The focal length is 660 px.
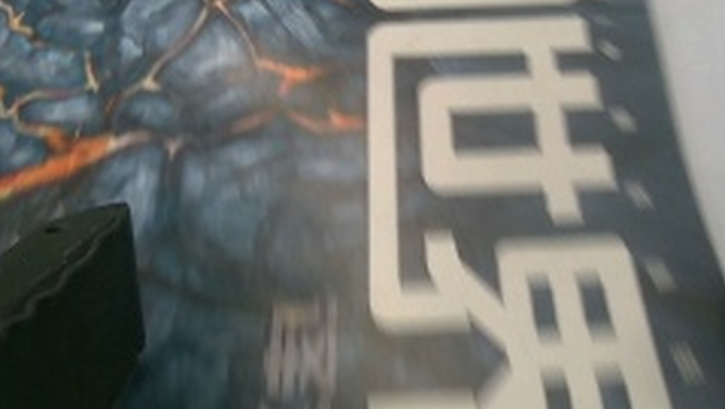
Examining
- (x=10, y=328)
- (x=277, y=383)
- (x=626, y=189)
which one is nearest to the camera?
(x=10, y=328)

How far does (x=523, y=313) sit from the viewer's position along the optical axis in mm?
103

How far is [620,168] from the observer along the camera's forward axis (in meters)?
0.112

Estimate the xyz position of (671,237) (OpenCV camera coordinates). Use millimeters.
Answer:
(51, 5, 107)

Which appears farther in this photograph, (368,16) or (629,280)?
(368,16)

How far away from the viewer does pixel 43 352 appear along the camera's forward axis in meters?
0.068

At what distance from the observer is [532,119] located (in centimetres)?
11.7

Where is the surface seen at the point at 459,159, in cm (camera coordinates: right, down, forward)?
(1.7, -0.8, 11.5)

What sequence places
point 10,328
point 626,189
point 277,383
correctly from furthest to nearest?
1. point 626,189
2. point 277,383
3. point 10,328

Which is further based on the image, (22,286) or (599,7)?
(599,7)

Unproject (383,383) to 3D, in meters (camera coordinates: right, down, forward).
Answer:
(0.003, 0.023, 0.087)

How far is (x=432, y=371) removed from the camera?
8.8 centimetres

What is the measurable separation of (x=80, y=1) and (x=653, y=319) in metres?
0.116

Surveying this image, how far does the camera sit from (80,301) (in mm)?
74

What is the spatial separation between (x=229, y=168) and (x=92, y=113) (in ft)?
0.082

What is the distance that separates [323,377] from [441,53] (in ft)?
0.217

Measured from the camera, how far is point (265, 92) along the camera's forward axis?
4.21 inches

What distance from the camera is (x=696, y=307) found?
3.93 inches

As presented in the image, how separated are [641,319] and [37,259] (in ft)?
0.278

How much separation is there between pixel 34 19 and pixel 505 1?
90mm

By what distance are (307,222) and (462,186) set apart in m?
0.030

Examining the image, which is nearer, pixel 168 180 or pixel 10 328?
pixel 10 328

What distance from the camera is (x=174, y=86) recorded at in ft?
0.355
